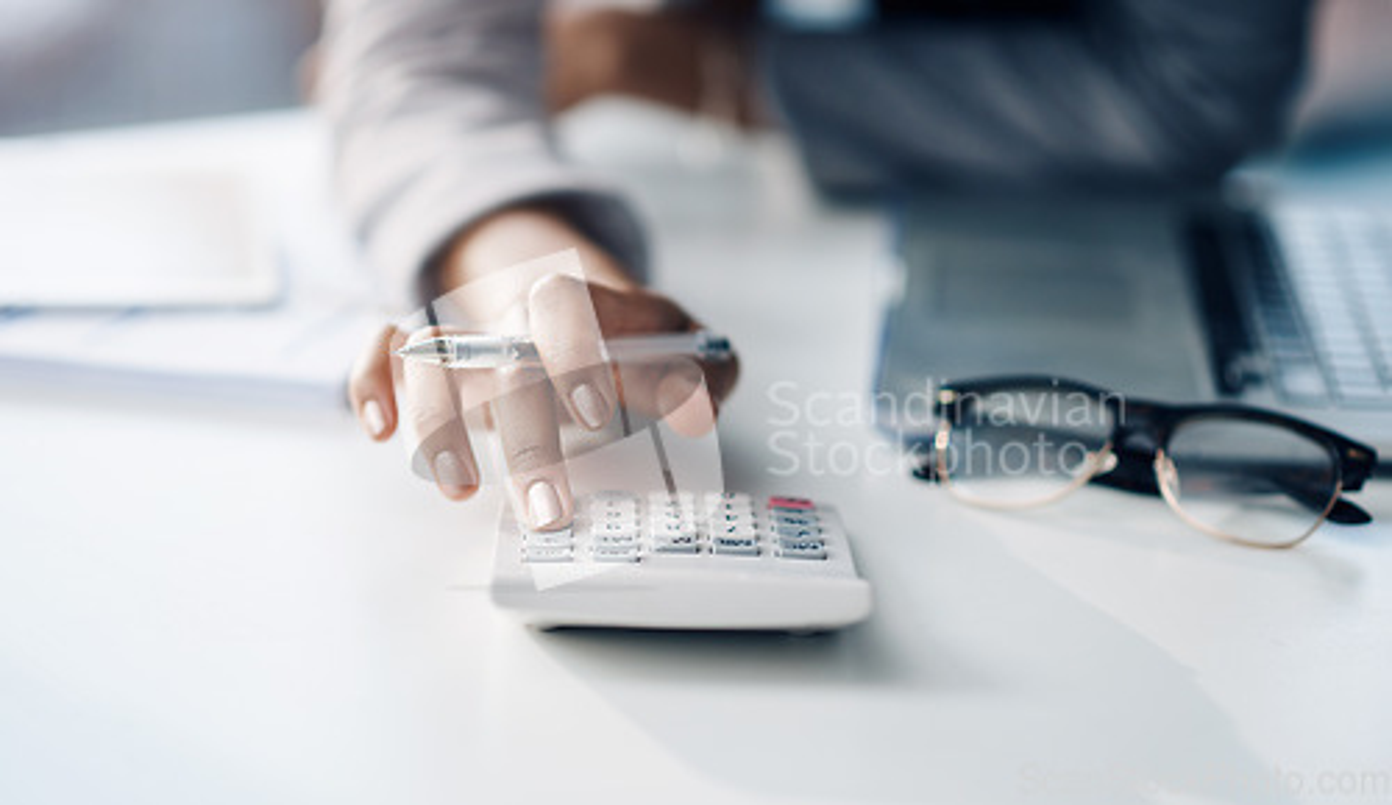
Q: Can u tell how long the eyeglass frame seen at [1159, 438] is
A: roughly 13.6 centimetres
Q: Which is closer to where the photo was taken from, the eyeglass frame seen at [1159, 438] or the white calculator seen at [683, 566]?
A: the white calculator
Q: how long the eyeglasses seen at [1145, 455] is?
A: roughly 13.5 centimetres
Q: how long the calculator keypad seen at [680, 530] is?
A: roughly 8.4 centimetres
